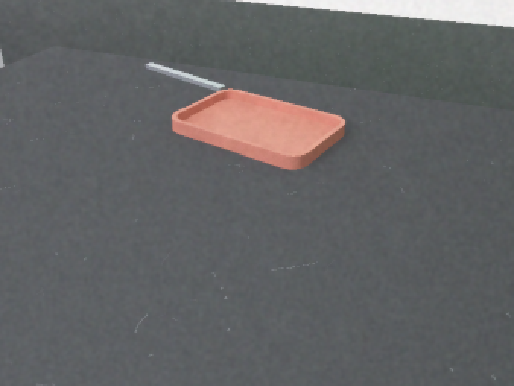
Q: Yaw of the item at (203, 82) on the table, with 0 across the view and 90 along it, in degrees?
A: 38
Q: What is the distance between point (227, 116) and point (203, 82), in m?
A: 0.10
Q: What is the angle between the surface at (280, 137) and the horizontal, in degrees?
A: 0
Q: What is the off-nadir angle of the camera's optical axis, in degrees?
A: 58
